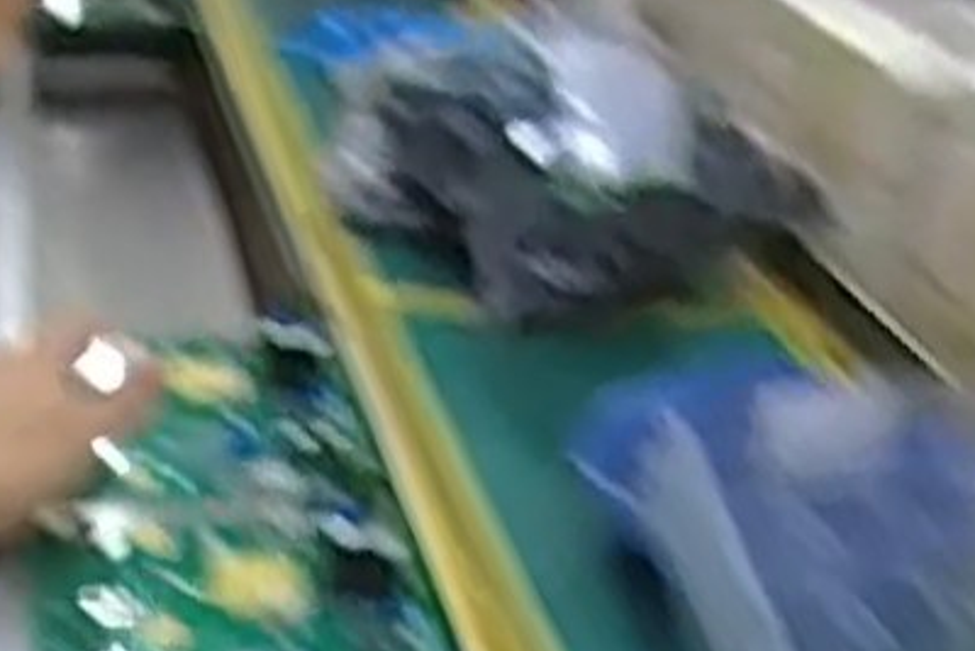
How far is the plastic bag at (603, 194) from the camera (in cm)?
78.0
